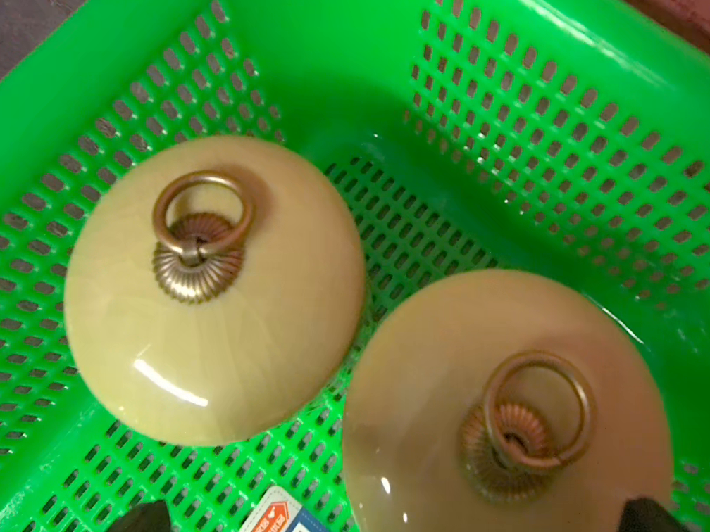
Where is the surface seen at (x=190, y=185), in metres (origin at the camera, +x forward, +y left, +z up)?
(0.129, 0.043, 0.020)

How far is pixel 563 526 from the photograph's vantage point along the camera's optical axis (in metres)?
0.107

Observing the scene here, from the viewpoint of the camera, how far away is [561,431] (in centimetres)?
10.8

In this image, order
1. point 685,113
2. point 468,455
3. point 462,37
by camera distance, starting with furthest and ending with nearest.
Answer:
point 462,37, point 685,113, point 468,455

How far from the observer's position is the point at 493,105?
0.573ft

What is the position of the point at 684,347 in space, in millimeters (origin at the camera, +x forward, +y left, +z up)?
(185, -135, -31)

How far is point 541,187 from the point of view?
0.185 meters

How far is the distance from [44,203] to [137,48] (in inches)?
2.33

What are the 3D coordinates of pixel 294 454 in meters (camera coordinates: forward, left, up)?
(0.202, 0.025, -0.074)

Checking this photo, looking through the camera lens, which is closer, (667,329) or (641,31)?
(641,31)

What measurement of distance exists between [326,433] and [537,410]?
115mm

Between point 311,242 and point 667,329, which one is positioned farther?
point 667,329

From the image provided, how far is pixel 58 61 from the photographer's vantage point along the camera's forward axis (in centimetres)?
14.8

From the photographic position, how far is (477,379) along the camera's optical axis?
0.111 meters

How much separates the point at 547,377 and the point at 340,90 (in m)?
0.154

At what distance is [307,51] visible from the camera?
0.201 meters

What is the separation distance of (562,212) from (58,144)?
180 mm

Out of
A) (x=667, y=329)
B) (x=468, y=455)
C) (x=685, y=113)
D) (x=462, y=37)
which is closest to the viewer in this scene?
(x=468, y=455)

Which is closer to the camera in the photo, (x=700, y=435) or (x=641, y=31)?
(x=641, y=31)

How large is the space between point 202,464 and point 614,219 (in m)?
0.190

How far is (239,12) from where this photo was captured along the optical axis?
0.585ft

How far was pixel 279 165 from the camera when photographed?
0.464 feet

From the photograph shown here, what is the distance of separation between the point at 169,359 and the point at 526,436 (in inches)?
3.50
